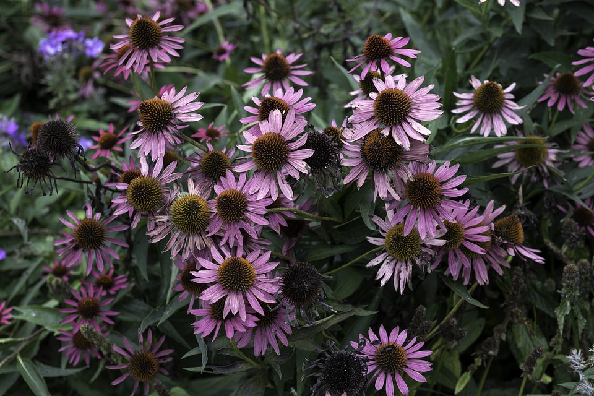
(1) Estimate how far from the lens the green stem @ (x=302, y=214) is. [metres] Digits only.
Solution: 0.741
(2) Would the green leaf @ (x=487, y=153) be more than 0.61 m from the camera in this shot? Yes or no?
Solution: Yes
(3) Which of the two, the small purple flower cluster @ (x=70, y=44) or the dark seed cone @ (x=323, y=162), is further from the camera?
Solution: small purple flower cluster
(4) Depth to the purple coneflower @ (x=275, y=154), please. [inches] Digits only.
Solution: 27.8
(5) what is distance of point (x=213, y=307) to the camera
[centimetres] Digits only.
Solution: 71.5
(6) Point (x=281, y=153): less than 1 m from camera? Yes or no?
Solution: Yes
